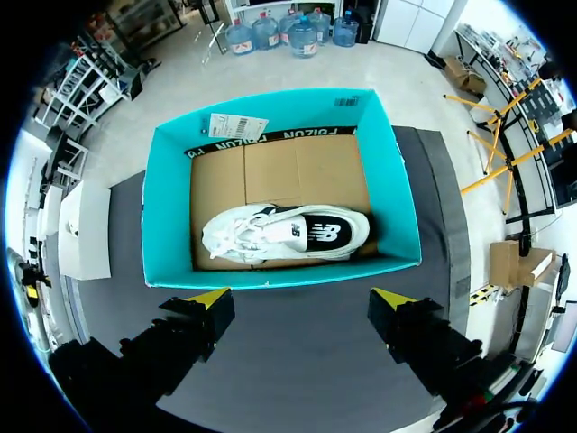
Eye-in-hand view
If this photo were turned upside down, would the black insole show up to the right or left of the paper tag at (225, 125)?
left
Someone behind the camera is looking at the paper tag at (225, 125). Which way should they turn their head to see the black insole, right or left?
right
